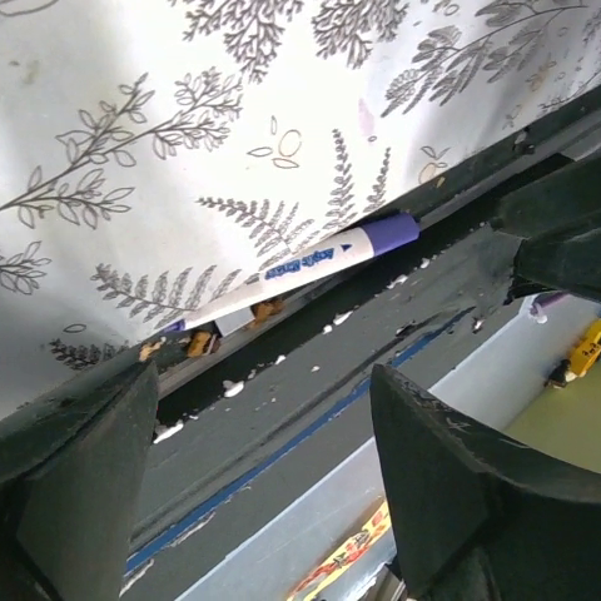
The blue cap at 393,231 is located 9.4 cm from the end effector's fingertips.
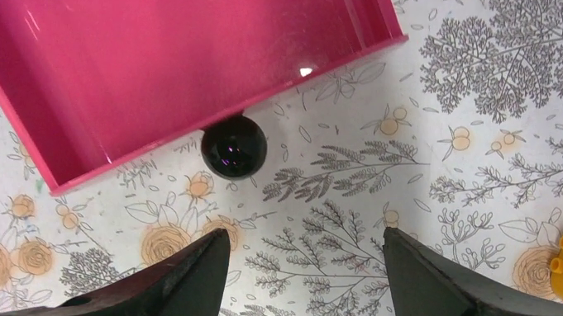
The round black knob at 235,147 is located 5.1 cm from the end effector's fingertips.
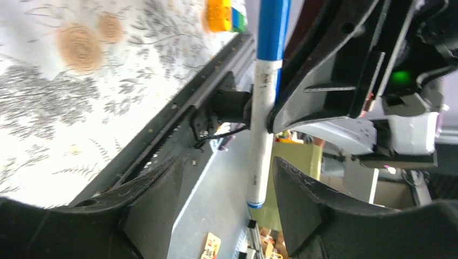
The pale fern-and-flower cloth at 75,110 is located 15.5 cm from the end effector's fingertips.
